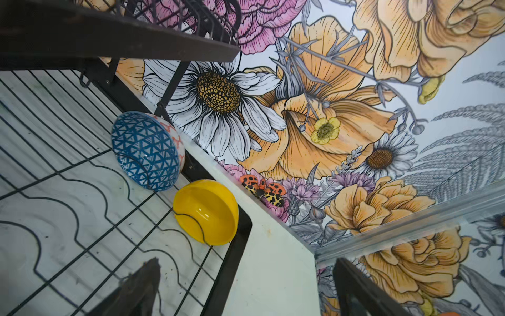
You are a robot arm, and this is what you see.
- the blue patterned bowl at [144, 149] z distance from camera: 0.28 m.
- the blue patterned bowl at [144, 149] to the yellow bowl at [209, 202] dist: 0.13 m.
